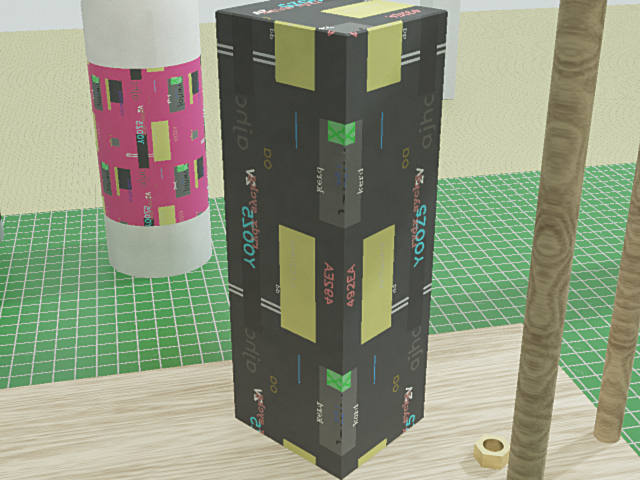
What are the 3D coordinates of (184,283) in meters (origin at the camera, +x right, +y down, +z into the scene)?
(-0.095, 0.030, 0.620)

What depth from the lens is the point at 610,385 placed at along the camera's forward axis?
0.442 metres

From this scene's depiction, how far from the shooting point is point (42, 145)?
9.501 ft

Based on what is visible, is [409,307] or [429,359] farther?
[429,359]

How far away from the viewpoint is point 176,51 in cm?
57.0

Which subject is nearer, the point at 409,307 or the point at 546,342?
the point at 546,342

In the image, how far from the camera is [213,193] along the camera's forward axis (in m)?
2.514

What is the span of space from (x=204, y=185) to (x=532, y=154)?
2.326 m

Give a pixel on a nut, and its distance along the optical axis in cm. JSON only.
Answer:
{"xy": [491, 451], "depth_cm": 44.8}

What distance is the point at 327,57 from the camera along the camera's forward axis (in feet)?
1.141

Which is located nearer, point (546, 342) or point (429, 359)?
point (546, 342)

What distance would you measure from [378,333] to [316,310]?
0.114 ft

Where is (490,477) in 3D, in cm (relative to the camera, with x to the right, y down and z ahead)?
(8.3, 11.6, 43.1)

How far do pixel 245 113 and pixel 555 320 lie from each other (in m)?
0.168

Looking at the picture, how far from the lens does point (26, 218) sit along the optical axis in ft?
2.372

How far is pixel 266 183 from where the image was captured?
0.396m

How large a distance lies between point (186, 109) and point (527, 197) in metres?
0.323

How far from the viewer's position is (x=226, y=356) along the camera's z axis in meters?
0.534
